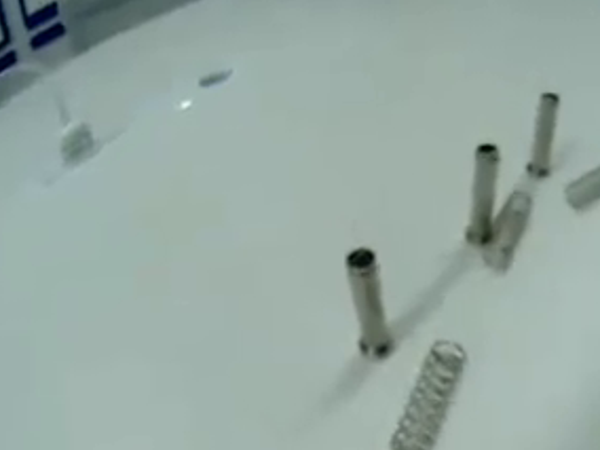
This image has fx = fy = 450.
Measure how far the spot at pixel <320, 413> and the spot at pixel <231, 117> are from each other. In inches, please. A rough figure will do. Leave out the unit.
12
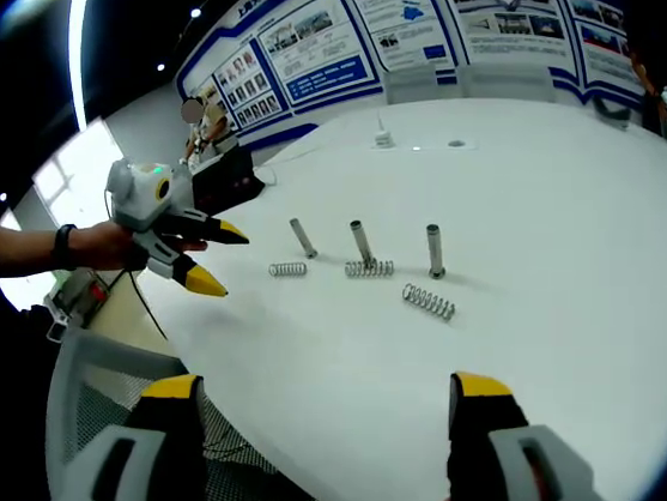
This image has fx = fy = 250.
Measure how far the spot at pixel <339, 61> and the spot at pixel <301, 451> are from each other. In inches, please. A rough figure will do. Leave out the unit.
104
